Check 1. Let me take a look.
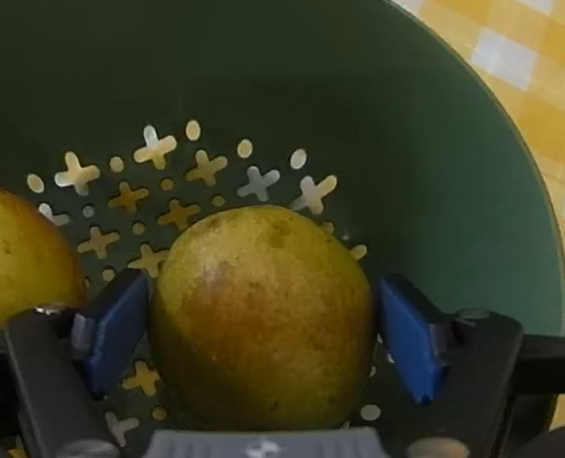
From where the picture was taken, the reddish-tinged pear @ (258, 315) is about 127 mm away.
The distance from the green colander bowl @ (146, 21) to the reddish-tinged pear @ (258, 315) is 108 mm.
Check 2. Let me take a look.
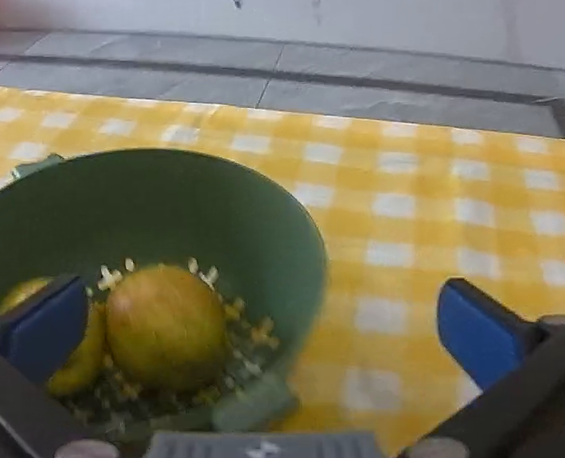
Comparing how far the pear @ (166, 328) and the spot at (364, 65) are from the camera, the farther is the spot at (364, 65).
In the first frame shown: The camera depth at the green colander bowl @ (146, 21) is 181 mm.
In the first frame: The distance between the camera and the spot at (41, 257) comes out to 137 mm.
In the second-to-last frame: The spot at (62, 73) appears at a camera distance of 185 mm.
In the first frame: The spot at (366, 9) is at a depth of 162 mm.
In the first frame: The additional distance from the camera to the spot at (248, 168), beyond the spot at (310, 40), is 45 mm.
